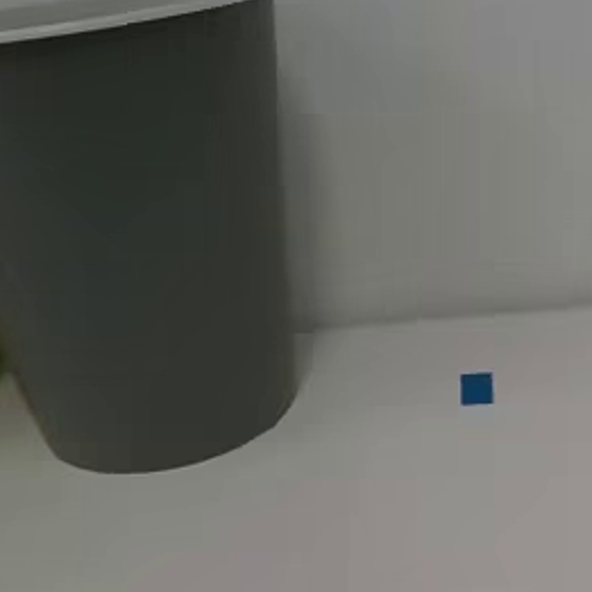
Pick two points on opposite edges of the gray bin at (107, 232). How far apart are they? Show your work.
Real size ≈ 28.1 cm
Edge pixels: (58, 8), (131, 472)
Apparent size = √((131 − 58)² + (472 − 8)²) = 470 px
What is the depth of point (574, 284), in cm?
61.7
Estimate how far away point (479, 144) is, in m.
0.568
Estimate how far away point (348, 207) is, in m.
0.593
